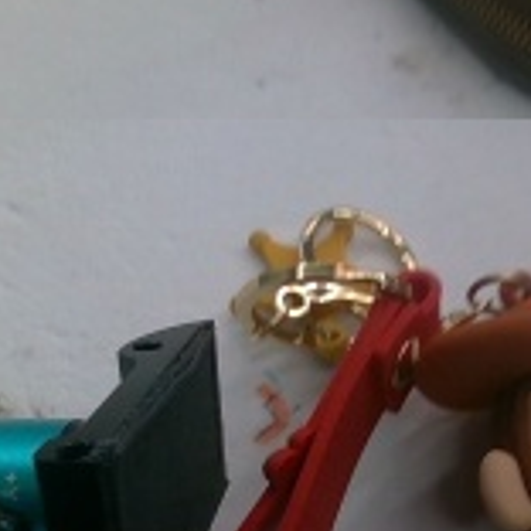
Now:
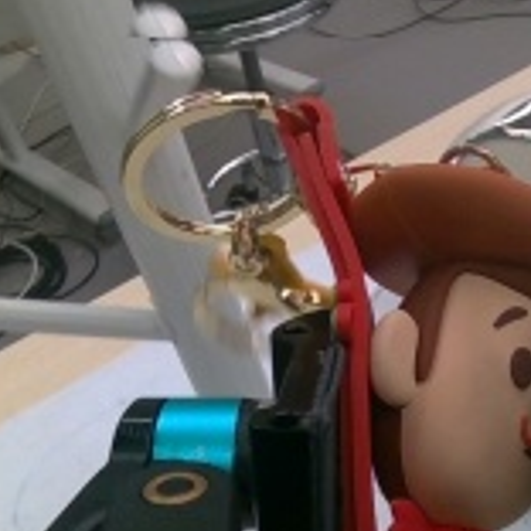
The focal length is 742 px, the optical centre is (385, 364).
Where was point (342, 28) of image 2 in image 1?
out of view
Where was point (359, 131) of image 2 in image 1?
out of view
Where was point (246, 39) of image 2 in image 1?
out of view
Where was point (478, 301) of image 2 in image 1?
moved
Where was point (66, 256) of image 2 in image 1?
out of view
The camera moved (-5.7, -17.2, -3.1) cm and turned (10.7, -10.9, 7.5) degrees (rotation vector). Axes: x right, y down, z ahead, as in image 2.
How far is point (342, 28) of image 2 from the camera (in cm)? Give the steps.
In image 1: out of view, so can't triangulate
Depth by eye: about 201.5 cm
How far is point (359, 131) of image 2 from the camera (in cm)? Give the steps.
In image 1: out of view, so can't triangulate
Depth by eye: about 166.0 cm
